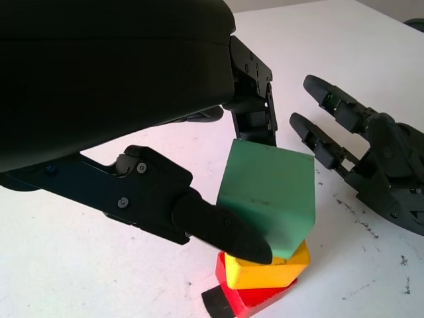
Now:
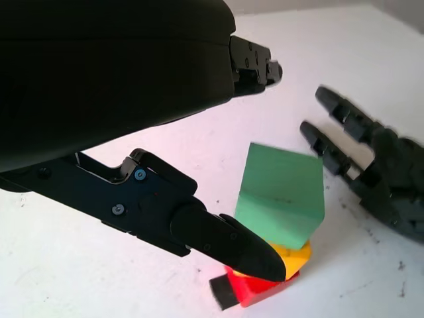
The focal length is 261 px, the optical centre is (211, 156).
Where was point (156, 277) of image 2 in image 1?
[142, 295]
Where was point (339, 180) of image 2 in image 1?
[333, 174]
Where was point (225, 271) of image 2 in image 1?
[218, 283]
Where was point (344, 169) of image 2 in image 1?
[338, 162]
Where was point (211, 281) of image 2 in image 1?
[203, 294]
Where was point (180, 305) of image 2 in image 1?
out of view
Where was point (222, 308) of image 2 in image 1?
out of view
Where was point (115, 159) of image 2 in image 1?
hidden
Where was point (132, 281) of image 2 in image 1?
[117, 302]
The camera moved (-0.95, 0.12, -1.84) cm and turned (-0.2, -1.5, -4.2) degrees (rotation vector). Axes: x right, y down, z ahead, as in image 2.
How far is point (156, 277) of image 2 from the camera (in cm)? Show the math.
Match in image 1: (142, 295)
Lens distortion: small
Corrected for the turn = (142, 295) rotated by (0.2, 1.5, 4.2) degrees = (140, 288)
Shift in x = 140 − 156 = -16 px
Pixels from centre = 140 − 211 = -71 px
Depth = (focal length × move right − pixels from centre × move ahead) ÷ shift = (261 × (-0.95) − (-71) × (-1.84)) ÷ (-16) = (-247.95 − 130.64) ÷ (-16) = -378.59 ÷ (-16) = 23.7 cm
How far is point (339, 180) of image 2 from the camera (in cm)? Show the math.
Match in image 1: (333, 174)
Lens distortion: small
Corrected for the turn = (333, 174) rotated by (0.2, 1.5, 4.2) degrees = (340, 183)
Shift in y = 183 − 180 = 3 px, too small to triangulate
Depth ≈ 30.5 cm
